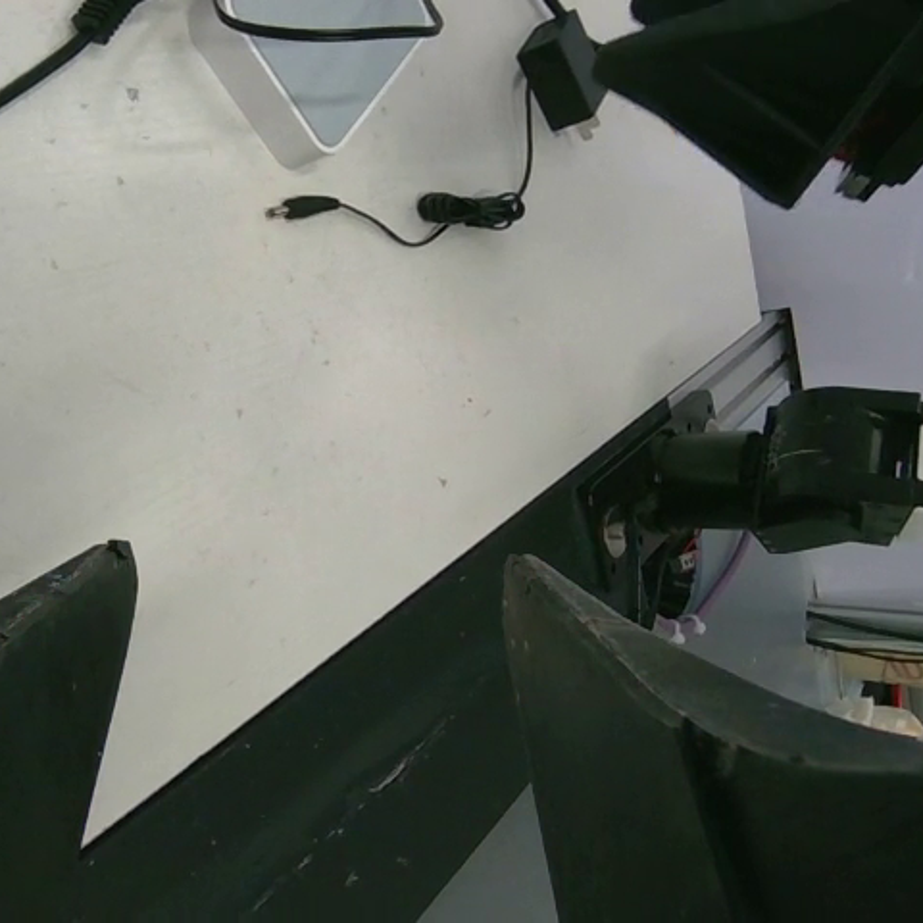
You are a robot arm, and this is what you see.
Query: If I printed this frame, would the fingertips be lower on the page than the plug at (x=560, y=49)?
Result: yes
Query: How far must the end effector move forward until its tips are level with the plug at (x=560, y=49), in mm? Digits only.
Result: 366
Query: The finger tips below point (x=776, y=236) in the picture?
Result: yes
